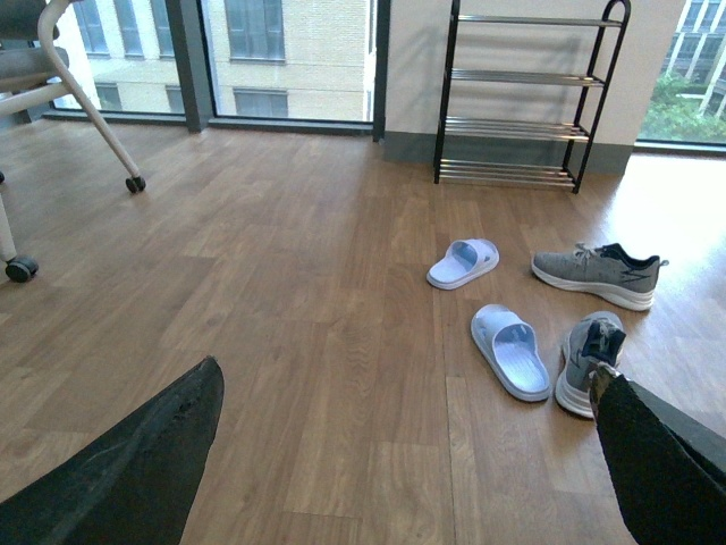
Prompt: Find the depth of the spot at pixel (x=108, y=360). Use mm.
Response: About 799 mm

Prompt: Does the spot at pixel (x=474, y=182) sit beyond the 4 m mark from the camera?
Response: No

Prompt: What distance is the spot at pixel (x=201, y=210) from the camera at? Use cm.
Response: About 138.6 cm

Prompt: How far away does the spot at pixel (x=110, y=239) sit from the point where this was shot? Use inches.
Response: About 47.9 in

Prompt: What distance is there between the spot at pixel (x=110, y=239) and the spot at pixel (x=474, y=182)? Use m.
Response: About 1.171 m

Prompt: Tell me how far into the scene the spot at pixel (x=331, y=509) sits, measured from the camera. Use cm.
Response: About 58.2 cm

